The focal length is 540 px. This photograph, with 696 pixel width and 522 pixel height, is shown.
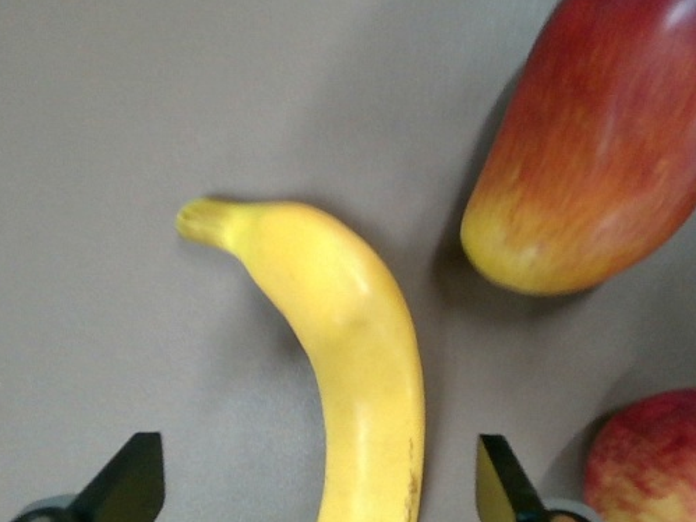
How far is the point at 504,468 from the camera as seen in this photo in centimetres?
12.9

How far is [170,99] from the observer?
0.699 feet

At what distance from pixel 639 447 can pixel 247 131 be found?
0.565ft

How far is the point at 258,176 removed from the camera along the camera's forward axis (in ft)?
0.69

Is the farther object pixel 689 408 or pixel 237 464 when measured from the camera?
pixel 237 464

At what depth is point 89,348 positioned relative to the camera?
22.4 cm

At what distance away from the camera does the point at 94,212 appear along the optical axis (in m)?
0.22

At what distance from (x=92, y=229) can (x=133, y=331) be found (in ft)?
0.15

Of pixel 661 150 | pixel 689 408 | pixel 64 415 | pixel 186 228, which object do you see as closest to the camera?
pixel 661 150

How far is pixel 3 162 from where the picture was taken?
0.22 metres

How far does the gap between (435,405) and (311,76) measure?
135mm

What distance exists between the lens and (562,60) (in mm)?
148

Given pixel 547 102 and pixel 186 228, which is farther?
pixel 186 228

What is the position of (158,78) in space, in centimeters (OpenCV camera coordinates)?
(-7.5, -7.2, 21.3)

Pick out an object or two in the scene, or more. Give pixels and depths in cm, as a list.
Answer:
- mango-like fruit (629,115): 14.0 cm
- apple (692,471): 14.3 cm
- banana (357,381): 17.8 cm

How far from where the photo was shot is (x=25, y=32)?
21.9cm

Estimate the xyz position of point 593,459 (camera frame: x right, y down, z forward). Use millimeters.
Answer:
(84, 68, 183)
